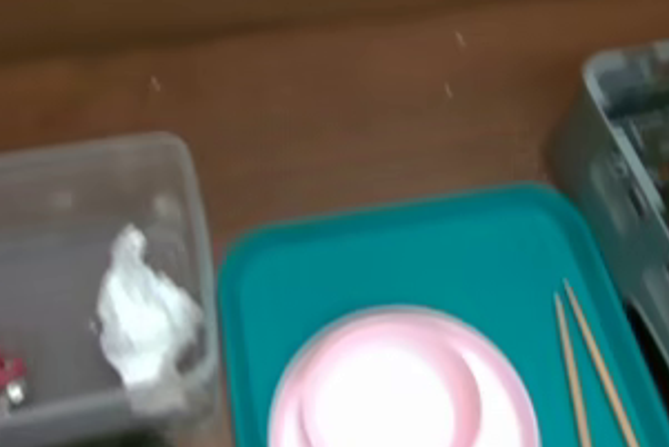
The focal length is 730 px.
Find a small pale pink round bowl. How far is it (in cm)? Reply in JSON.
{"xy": [387, 390], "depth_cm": 51.8}
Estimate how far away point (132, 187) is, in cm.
54.3
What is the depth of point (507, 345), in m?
0.554
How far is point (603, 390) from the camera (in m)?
0.540
